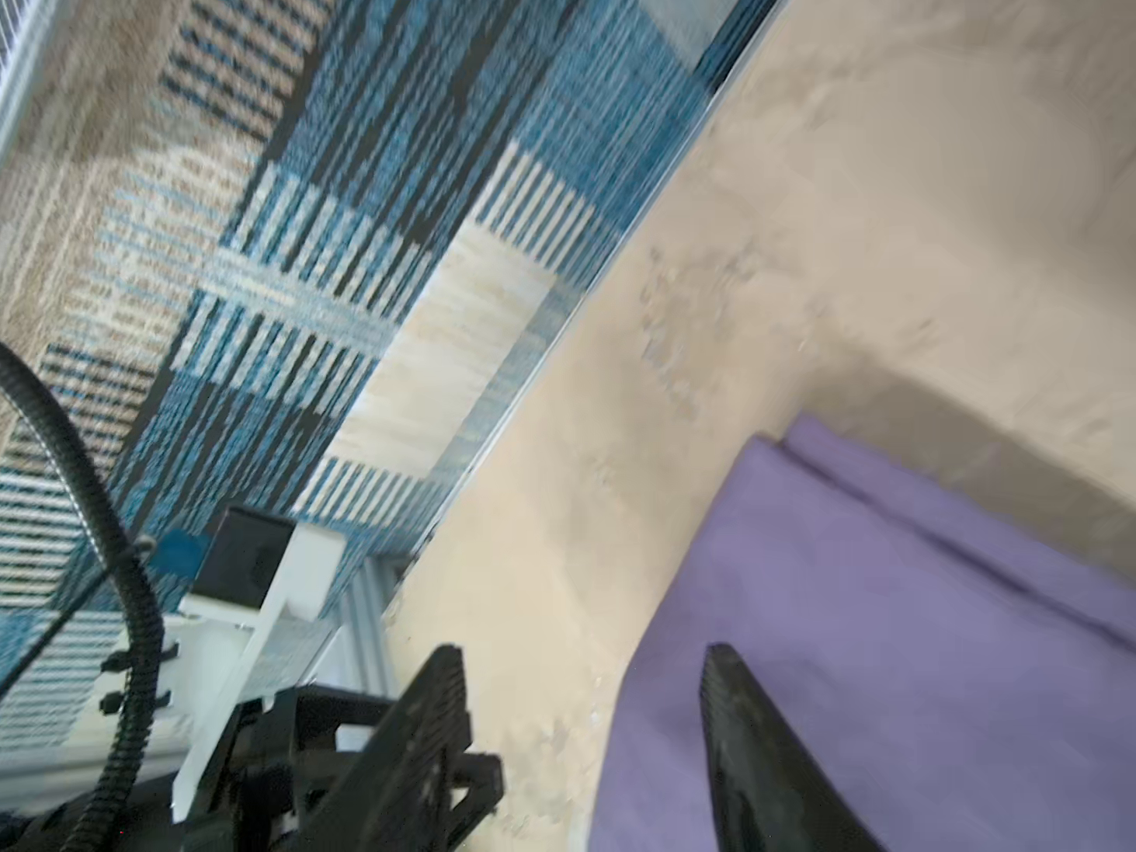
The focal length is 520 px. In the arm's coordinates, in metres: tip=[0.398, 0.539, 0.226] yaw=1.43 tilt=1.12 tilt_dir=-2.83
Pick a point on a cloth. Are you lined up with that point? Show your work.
Cloth: pixel (1007, 707)
Going straight down, the gripper lands at: (893, 679)
Offset right in the image: about 0.038 m
Offset up in the image: about -0.009 m
Image right, in the arm's axes = (cos(yaw), sin(yaw)) = (cos(1.43), sin(1.43)) = (0.140, 0.990)
Image up, in the arm's axes = (-sin(yaw), cos(yaw)) = (-0.990, 0.140)
Move = offset right * image right + offset up * image up = 0.038 * (0.140, 0.990) + (-0.009) * (-0.990, 0.140) = (0.014, 0.036) m
Goal = tip + move = (0.398, 0.539) + (0.014, 0.036) = (0.412, 0.575) m
Distance to move = sqrt(0.014^2 + 0.036^2) = 0.039 m
Lined up (within 0.02 m)? 0.039 >= 0.02, so no
